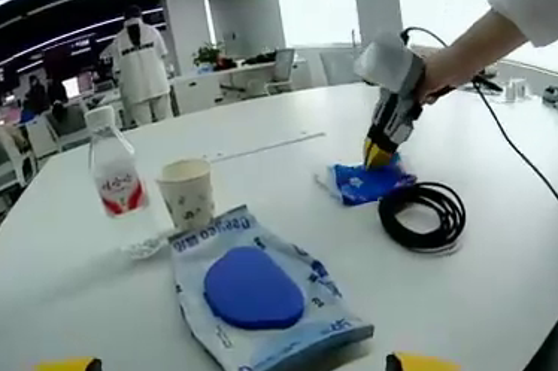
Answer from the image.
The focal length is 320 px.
Prompt: What does the paper cup located at (176, 181) measure across?
Response: approx. 0.055 m

Prompt: How far is the paper cup located at (176, 181) from me, looking through this camera?
Response: approx. 0.325 m

Prompt: Let me check the distance from the paper cup located at (176, 181) to the bottle located at (120, 186).
Response: approx. 0.060 m

